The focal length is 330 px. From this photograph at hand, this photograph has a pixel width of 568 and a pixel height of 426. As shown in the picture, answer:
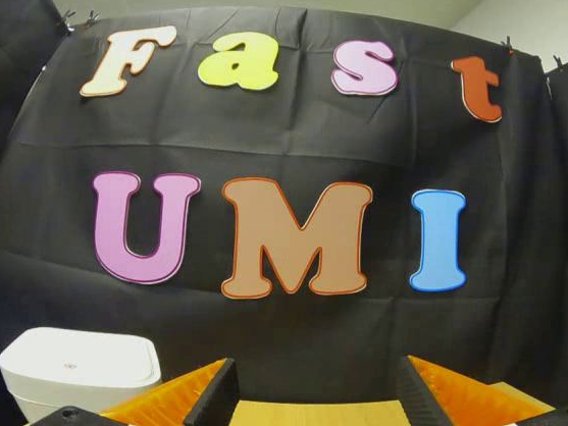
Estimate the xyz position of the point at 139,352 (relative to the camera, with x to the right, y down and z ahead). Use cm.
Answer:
(-22.0, 23.1, 40.4)

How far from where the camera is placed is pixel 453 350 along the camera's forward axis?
64.3 cm

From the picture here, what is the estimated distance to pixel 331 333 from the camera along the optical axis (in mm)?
692

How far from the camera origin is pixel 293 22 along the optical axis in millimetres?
835

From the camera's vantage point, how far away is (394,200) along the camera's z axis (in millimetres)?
719

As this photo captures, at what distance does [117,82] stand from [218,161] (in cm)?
46.9

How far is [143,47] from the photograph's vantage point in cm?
83.2

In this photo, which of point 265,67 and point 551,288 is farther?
point 265,67

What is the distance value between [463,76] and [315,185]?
0.572 m

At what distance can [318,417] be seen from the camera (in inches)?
24.24

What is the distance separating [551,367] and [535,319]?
15.6 centimetres

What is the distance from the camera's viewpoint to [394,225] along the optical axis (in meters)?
0.713

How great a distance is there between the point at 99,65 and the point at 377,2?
74.04 inches

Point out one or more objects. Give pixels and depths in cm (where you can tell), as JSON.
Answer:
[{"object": "white garbage bin", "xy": [78, 369]}, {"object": "black cloth wall", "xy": [302, 145], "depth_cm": 74.5}]

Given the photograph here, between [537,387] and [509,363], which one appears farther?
[509,363]

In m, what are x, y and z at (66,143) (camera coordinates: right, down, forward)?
(-0.645, -0.225, 0.771)

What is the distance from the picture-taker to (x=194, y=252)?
0.713 meters

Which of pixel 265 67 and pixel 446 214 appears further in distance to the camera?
pixel 265 67
